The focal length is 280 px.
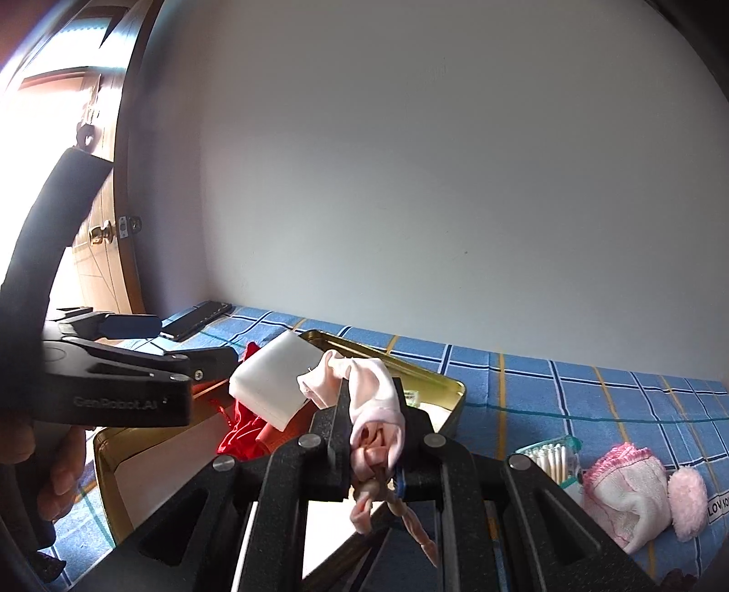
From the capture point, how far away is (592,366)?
312mm

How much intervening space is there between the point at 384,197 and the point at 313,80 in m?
0.236

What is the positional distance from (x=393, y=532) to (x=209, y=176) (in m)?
0.631

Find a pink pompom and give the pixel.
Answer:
[688, 503]

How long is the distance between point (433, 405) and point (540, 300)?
20.9cm

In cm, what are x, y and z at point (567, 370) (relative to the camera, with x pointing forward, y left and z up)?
(31.2, -27.6, -7.8)

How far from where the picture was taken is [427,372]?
0.250 meters

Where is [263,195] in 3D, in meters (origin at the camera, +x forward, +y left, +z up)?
(0.426, 0.180, 0.203)

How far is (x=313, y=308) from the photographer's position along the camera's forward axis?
1.528 ft

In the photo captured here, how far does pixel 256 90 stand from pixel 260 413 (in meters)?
0.516

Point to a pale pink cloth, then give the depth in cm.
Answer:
(369, 387), 10.2 cm

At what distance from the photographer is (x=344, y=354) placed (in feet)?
1.042

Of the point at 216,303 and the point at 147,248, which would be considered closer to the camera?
the point at 216,303

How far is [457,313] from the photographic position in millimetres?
375

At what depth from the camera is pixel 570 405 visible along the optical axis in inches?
9.84

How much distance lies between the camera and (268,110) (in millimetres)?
361

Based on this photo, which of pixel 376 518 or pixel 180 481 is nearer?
pixel 376 518

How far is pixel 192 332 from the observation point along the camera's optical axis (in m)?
0.424
